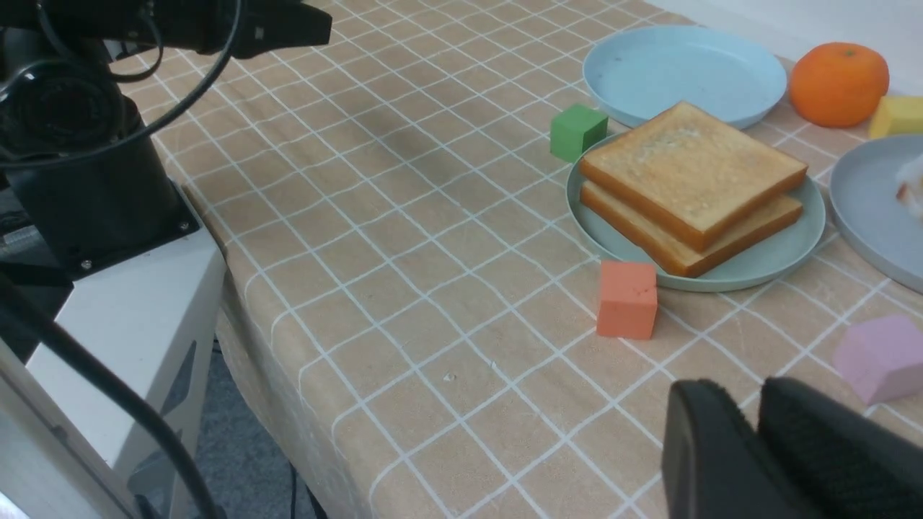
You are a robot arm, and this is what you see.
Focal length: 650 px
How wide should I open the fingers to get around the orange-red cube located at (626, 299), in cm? 3.5cm
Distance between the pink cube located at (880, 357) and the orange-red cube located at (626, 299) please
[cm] 14.0cm
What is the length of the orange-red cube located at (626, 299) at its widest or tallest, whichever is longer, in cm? 4.9cm
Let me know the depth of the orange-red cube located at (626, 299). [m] 0.404m
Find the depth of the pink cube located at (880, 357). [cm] 36.5cm
